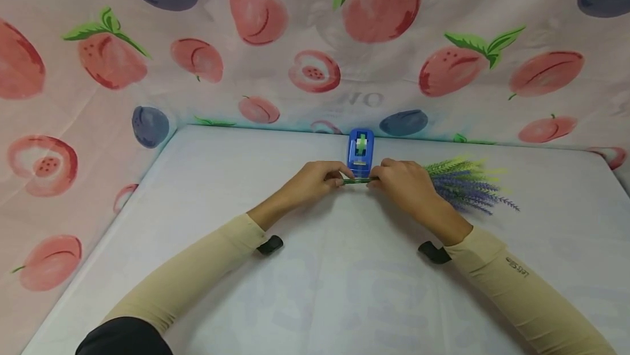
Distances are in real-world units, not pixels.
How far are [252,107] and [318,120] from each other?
6.04 inches

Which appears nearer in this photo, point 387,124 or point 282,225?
point 282,225

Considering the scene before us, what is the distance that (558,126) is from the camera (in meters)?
0.539

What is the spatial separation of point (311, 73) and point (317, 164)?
0.194 m

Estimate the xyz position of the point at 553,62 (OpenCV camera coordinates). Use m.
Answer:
(0.374, -0.199, 0.418)

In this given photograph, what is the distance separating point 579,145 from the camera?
57.4 cm

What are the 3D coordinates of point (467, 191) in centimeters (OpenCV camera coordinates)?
(26.1, 2.6, 46.2)

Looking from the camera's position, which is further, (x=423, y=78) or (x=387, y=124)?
(x=387, y=124)

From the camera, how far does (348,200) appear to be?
0.552m

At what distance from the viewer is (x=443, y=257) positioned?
42.0cm

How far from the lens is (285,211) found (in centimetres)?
44.4

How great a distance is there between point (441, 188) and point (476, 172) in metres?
0.088

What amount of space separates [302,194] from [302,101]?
253mm

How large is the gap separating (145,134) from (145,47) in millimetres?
200

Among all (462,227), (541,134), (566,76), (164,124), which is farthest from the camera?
(164,124)

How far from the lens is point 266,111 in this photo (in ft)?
2.057

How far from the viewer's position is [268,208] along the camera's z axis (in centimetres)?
43.1

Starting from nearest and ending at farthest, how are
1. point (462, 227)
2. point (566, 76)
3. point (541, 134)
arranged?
point (462, 227) < point (566, 76) < point (541, 134)

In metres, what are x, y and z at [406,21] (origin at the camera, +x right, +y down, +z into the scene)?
(0.134, -0.253, 0.395)

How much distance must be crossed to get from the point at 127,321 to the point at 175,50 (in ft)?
1.548

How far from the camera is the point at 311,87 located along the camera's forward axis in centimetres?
54.0

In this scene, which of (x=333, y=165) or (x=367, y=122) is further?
(x=367, y=122)

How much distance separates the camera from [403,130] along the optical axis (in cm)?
62.1
